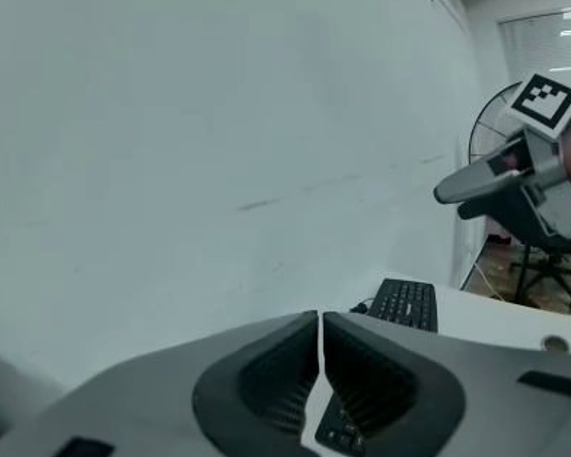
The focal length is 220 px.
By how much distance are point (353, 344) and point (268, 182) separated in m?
0.319

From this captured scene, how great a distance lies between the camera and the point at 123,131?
0.240m

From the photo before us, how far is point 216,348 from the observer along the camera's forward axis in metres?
0.076

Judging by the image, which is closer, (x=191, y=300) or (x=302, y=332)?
(x=302, y=332)

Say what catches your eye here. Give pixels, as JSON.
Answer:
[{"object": "keyboard", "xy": [405, 303]}]

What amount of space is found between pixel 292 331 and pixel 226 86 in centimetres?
34.9

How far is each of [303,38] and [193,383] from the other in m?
0.518

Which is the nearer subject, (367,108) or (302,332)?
(302,332)

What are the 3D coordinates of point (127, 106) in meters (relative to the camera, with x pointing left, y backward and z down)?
(0.212, -0.234, -0.149)

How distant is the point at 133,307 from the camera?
0.938ft

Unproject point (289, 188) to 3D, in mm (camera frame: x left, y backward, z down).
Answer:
(-6, -393, -72)

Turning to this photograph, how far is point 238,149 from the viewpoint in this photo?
1.091 feet

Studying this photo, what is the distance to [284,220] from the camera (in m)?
0.401

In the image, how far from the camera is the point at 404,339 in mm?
72

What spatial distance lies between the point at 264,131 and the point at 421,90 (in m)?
0.660

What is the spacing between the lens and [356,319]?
0.097 metres

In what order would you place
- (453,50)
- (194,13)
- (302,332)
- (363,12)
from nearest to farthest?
(302,332) → (194,13) → (363,12) → (453,50)

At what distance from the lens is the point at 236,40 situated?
11.29 inches
